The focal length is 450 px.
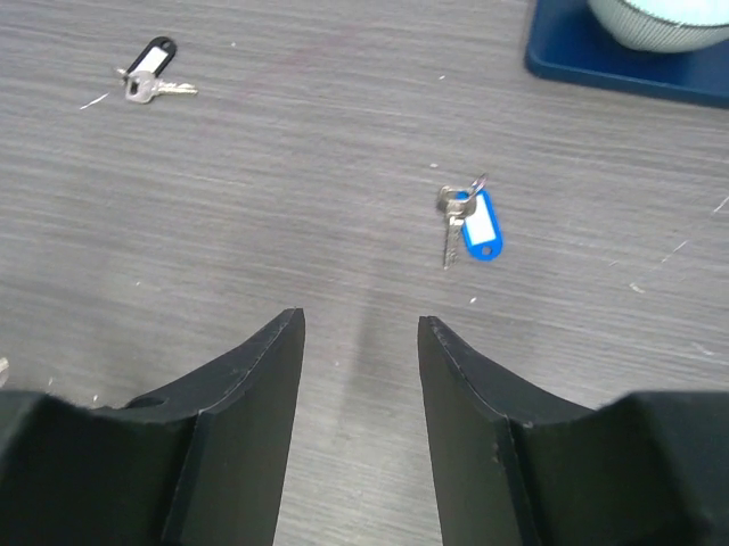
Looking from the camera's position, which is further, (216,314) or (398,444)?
(216,314)

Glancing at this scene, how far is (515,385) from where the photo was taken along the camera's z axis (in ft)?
0.28

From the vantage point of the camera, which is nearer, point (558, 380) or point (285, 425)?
point (285, 425)

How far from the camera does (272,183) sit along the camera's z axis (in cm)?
29.9

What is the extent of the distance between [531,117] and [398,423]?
21.1 cm

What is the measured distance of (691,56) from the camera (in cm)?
27.7

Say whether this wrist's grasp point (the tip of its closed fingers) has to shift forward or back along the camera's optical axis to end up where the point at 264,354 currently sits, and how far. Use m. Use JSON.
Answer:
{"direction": "back", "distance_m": 0.046}

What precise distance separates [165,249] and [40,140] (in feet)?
0.45

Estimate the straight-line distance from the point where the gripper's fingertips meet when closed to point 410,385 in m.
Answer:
0.13

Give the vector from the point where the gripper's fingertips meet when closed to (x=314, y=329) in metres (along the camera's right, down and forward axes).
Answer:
(-0.029, 0.017, 0.128)

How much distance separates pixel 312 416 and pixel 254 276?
3.75 inches

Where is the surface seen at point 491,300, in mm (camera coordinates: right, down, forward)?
(76, 17, 269)

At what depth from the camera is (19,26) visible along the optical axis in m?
0.35

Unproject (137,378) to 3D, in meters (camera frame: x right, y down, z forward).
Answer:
(-0.147, 0.068, 0.284)

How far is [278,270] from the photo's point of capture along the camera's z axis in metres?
0.29

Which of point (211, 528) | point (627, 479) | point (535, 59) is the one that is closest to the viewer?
point (627, 479)

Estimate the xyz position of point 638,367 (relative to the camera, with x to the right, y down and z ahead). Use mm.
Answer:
(156, 55, 253)

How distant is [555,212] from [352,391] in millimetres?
166

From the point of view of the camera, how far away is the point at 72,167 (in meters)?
0.32

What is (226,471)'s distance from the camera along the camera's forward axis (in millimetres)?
72

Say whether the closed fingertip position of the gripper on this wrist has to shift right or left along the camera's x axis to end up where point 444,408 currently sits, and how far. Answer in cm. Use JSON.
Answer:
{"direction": "right", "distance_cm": 2.1}

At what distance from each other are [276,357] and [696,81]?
1.032 ft

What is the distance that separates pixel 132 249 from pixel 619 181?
0.32 metres

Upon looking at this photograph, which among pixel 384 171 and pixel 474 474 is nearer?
pixel 474 474

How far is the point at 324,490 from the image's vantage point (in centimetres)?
26.0

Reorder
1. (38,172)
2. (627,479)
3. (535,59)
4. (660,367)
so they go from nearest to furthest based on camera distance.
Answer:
(627,479) < (660,367) < (535,59) < (38,172)

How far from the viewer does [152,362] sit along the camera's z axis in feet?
0.94
